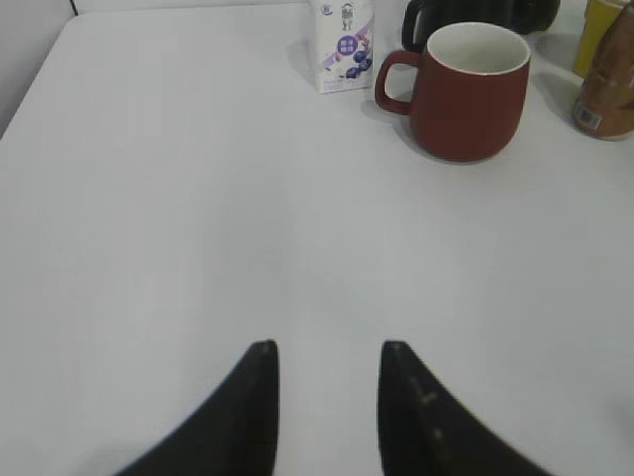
Robot, is the bottle at pixel (x=615, y=101) under 10 inches from your finger tips?
No
